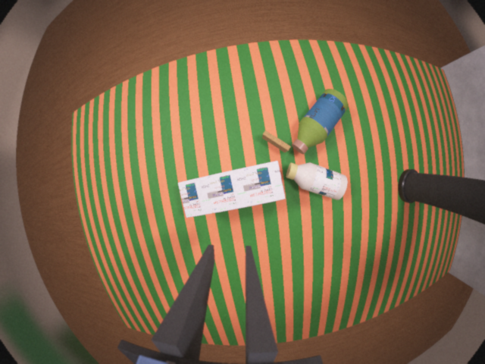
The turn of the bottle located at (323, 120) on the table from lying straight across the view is 51 deg.
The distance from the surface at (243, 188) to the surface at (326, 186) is 16 centimetres.
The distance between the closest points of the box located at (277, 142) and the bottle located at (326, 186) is 2 centimetres.
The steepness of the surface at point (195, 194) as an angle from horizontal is 0 deg.
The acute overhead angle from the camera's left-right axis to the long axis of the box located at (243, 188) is 12 deg.
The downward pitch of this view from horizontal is 84 deg.
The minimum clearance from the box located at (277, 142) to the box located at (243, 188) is 3 centimetres.
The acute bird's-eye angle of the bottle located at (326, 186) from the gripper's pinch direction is 16 deg.
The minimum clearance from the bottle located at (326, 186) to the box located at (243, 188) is 2 centimetres.
